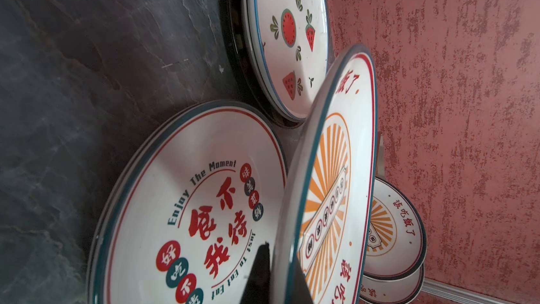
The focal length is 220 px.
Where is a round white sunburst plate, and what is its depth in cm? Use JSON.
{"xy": [397, 235], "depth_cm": 36.9}
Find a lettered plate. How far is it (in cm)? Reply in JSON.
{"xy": [192, 218], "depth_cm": 17.2}
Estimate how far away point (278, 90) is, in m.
0.247
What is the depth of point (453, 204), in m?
0.608
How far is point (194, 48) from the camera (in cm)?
18.4
